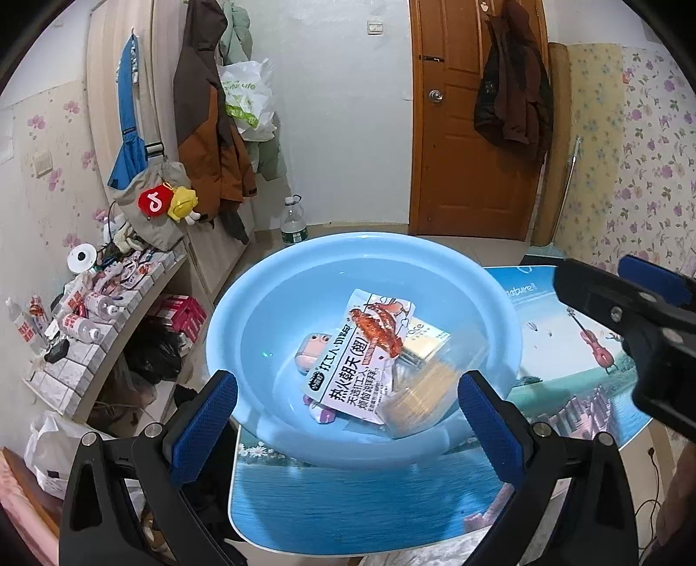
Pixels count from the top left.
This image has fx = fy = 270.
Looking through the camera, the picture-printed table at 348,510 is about 16.1 cm away.
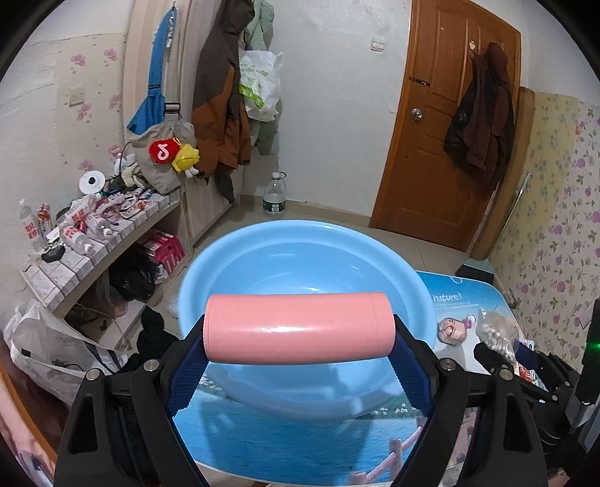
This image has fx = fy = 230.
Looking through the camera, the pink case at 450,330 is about 27.2 cm away.
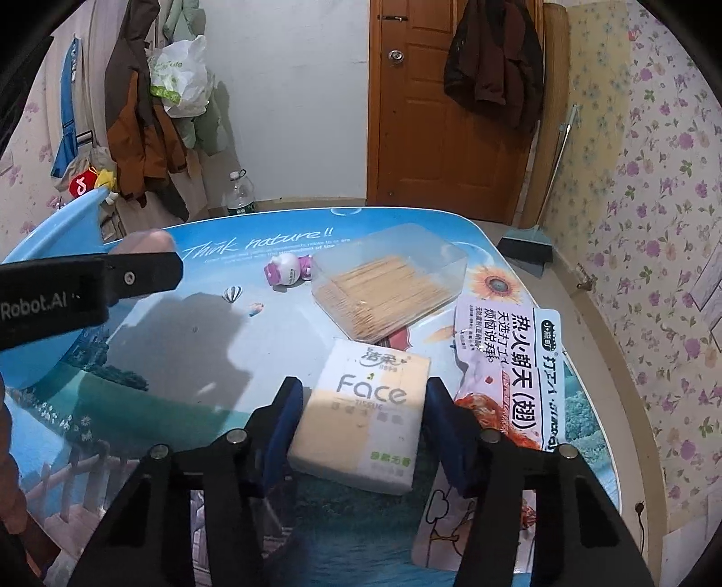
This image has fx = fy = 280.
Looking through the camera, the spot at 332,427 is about 9.7 cm away.
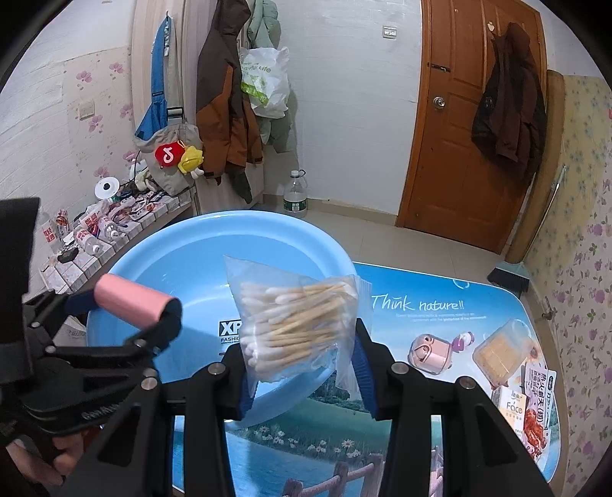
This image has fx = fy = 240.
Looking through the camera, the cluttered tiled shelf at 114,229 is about 61.9 cm away.
